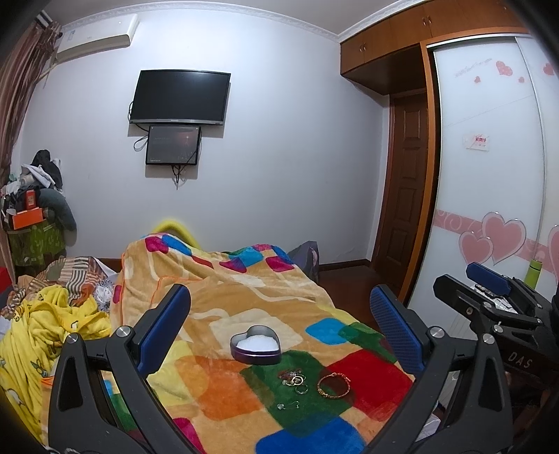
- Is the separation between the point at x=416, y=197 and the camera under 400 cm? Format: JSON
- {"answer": true}
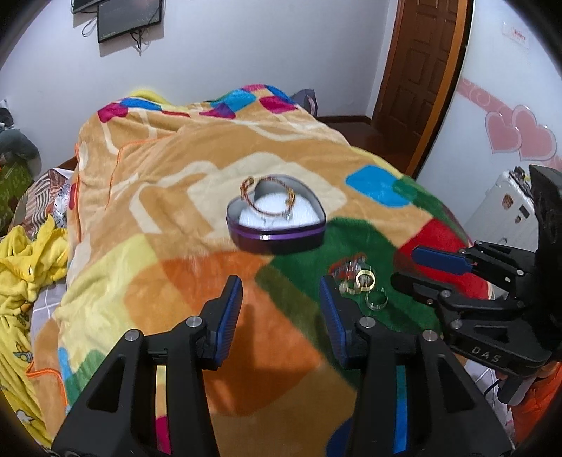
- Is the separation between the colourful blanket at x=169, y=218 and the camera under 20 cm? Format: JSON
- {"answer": false}
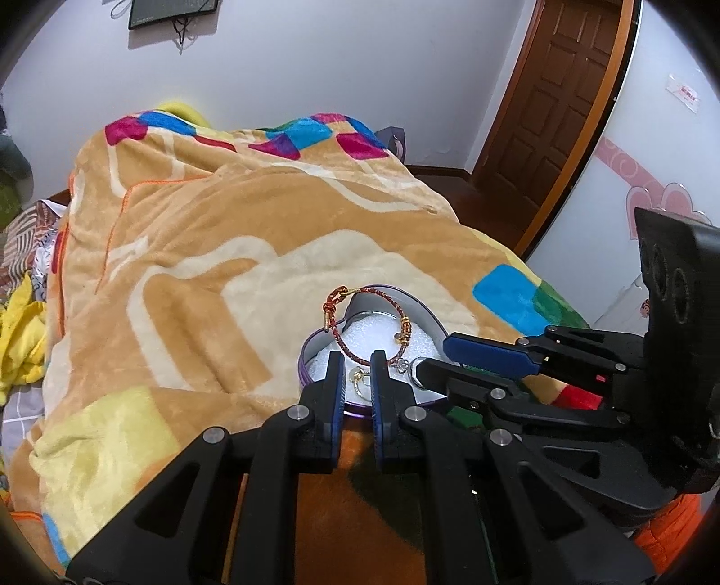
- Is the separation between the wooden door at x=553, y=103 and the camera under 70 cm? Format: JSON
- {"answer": false}
